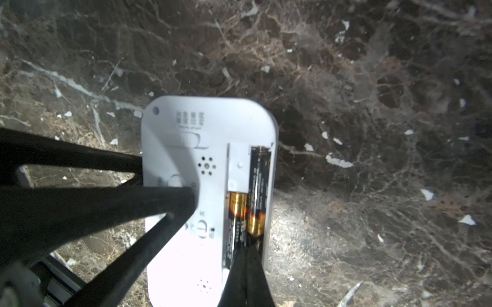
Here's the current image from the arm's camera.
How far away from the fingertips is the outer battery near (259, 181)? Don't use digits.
forty-one millimetres

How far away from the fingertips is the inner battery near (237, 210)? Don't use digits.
twenty-four millimetres

